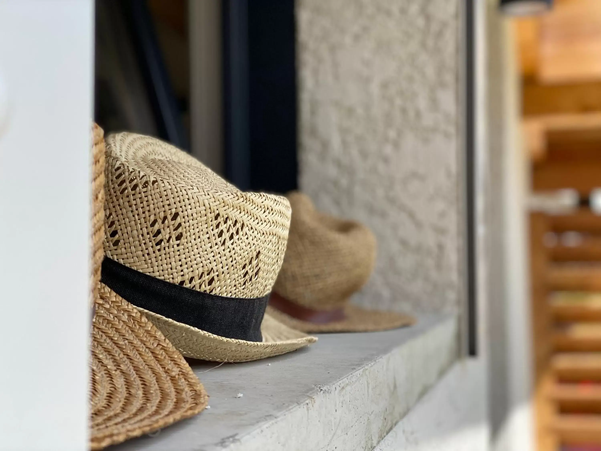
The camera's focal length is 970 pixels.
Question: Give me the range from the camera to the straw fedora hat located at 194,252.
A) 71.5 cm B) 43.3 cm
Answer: A)

